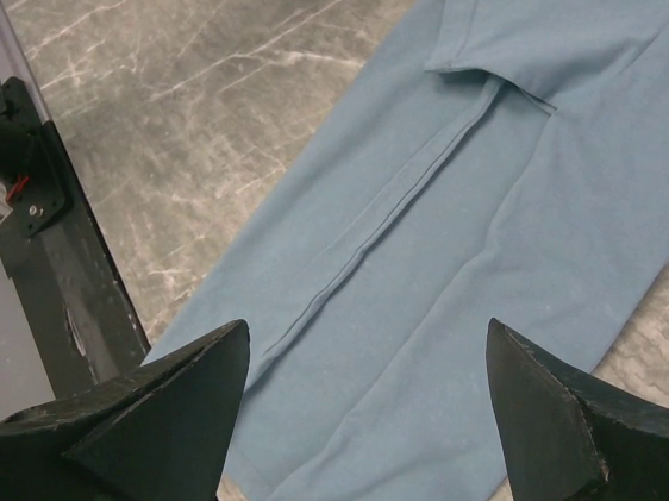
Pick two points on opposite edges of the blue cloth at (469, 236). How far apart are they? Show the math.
Actual span ≈ 27.5 cm
Endpoints: (323, 126), (611, 343)
Apparent span = √((611 - 323)² + (343 - 126)²) = 361 px
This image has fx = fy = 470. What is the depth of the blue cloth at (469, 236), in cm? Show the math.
Depth = focal length · actual span / apparent span = 470 · 27.5 / 361 = 35.8 cm
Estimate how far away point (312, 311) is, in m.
0.377
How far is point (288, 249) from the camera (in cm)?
39.1
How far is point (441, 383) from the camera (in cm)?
33.6
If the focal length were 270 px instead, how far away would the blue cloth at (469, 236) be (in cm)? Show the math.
Depth = focal length · actual span / apparent span = 270 · 27.5 / 361 = 20.6 cm
